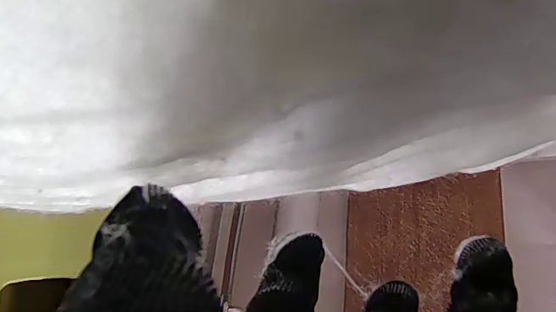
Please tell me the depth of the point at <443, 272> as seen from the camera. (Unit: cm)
About 40.4 cm
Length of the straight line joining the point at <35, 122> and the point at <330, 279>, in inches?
About 16.1 in
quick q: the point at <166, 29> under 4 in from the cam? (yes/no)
Yes
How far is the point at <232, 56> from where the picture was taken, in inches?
About 3.1 in
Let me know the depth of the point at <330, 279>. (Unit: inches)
About 18.5 in
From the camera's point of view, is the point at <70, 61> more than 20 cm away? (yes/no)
No
